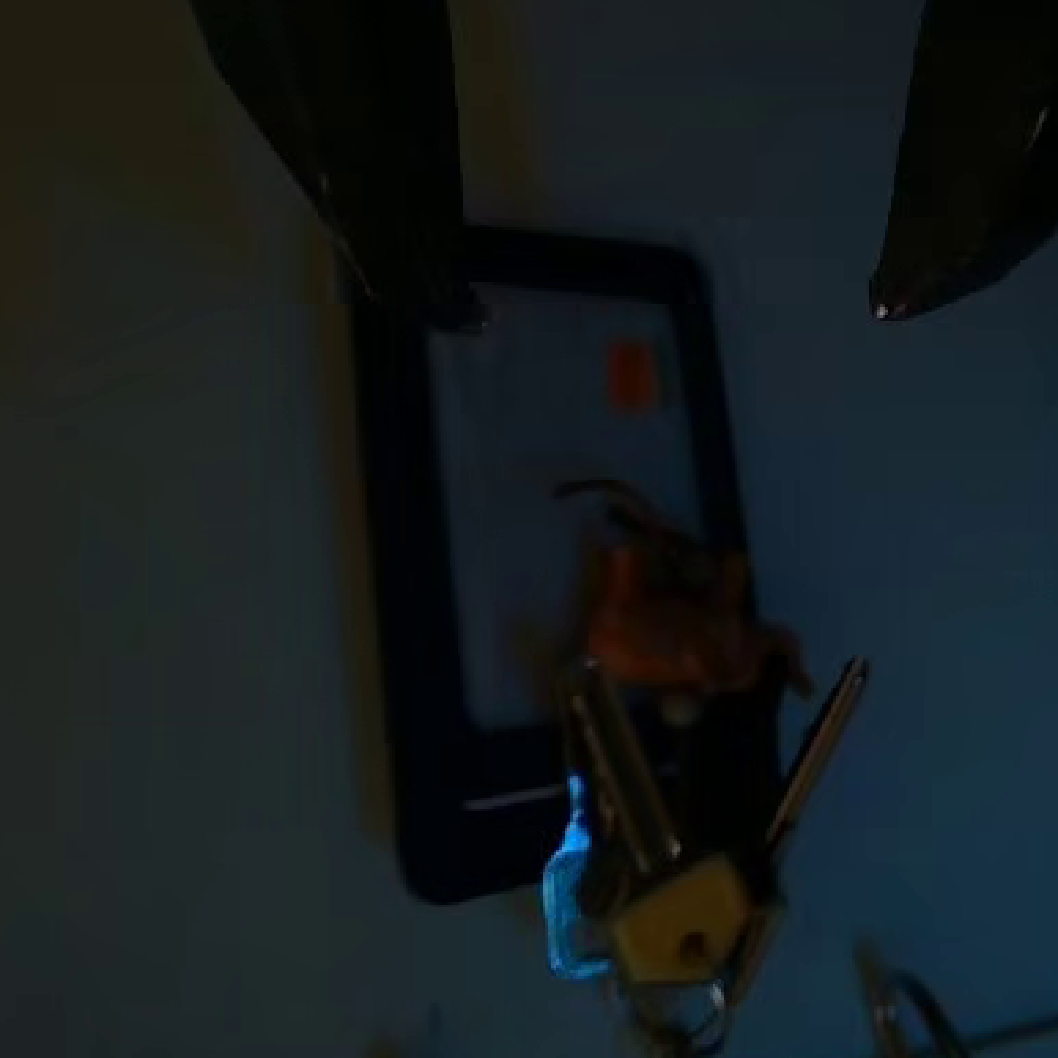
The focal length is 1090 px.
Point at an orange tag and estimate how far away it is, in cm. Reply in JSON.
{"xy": [631, 374], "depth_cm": 17.1}
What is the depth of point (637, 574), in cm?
15.4
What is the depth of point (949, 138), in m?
0.086
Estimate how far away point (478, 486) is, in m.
0.154
